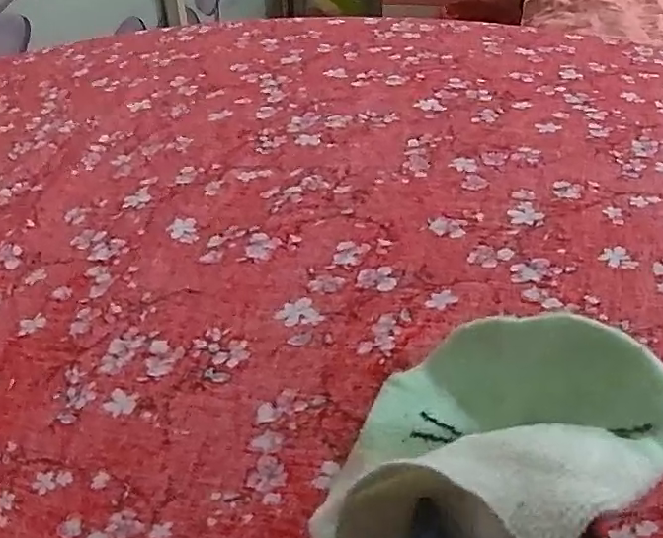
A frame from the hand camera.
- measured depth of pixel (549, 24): 112.0 cm
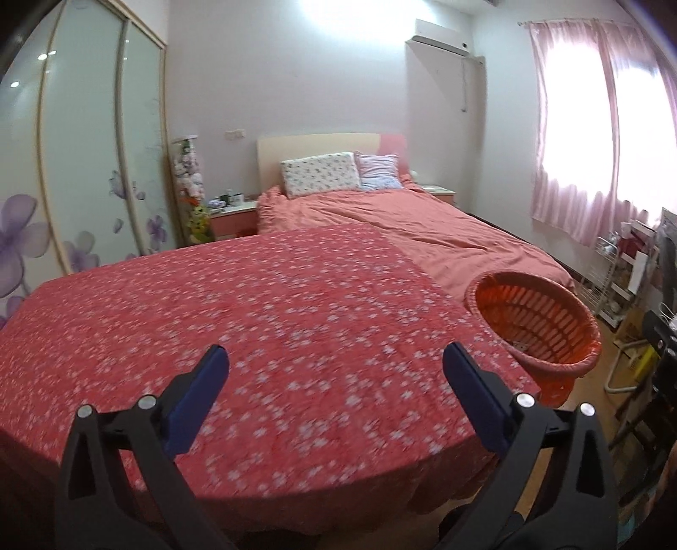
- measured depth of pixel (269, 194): 196.1 cm
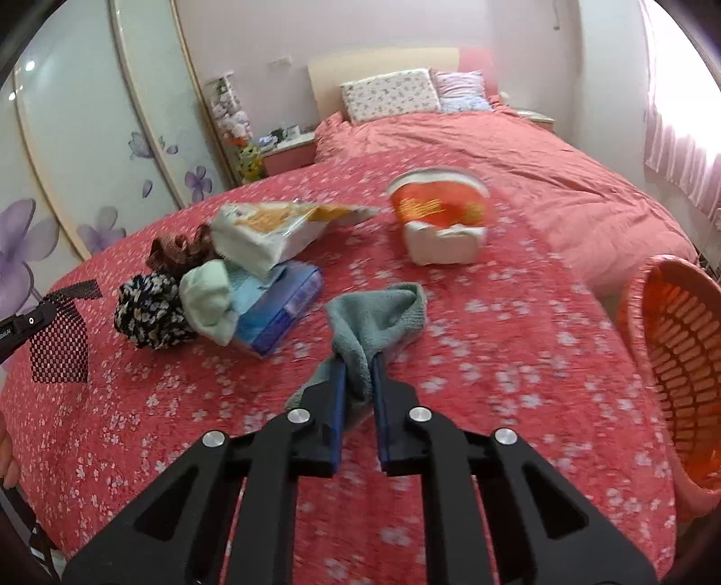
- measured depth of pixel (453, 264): 19.6 cm
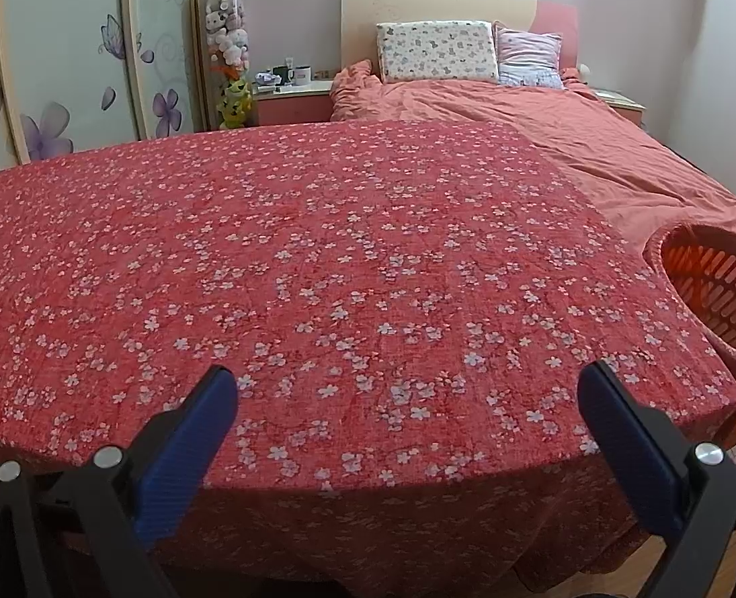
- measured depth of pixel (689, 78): 201.0 cm
